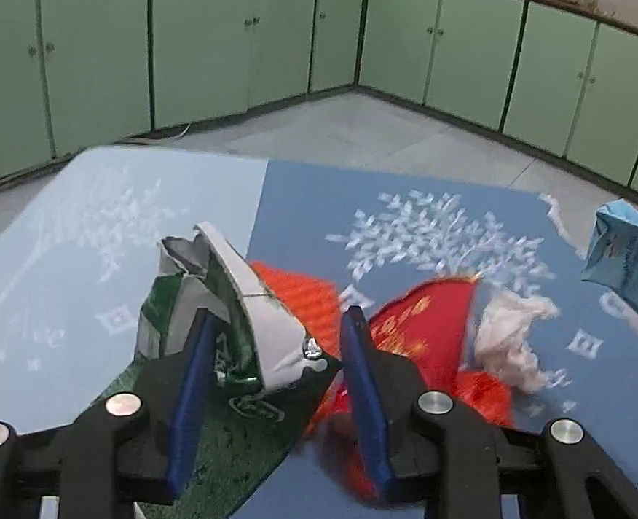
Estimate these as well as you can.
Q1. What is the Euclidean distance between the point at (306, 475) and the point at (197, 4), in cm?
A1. 171.9 centimeters

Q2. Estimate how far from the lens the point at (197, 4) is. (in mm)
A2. 1467 millimeters

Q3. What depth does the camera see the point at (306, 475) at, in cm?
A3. 20.9 centimeters

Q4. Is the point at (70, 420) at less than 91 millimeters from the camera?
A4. No

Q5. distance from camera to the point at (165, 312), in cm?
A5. 13.1 centimeters

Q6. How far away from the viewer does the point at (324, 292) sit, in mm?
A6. 274 millimeters

